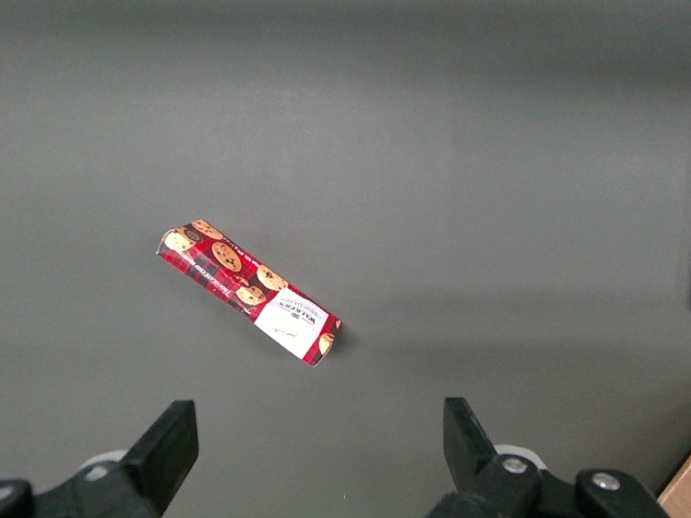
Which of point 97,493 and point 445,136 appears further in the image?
point 445,136

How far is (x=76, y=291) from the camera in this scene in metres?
0.558

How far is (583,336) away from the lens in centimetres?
56.2

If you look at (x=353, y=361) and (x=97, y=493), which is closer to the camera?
(x=97, y=493)

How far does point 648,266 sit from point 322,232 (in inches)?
16.91

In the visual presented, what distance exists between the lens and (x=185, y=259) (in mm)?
481

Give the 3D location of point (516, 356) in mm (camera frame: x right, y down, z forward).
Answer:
(233, 132, 569)

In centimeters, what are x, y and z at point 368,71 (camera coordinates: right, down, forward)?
(2.8, -22.7, 51.4)

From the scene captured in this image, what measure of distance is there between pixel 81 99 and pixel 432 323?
1.728 ft

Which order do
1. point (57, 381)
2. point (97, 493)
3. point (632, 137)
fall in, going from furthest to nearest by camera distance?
point (57, 381) > point (632, 137) > point (97, 493)

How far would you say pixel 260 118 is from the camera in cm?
52.6

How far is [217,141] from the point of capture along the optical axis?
20.87 inches

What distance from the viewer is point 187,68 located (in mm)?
518

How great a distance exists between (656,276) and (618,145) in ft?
0.591

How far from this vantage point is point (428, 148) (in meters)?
0.528

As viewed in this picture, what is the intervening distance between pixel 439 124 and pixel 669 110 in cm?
28.4

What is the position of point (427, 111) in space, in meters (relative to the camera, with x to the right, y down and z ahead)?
(0.101, -0.181, 0.521)

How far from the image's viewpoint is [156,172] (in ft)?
1.759

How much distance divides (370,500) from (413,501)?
0.063 meters

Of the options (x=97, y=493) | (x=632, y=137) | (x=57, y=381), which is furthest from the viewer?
(x=57, y=381)

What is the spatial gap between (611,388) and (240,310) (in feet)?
1.670

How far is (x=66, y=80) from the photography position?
1.711ft

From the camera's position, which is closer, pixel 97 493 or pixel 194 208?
pixel 97 493
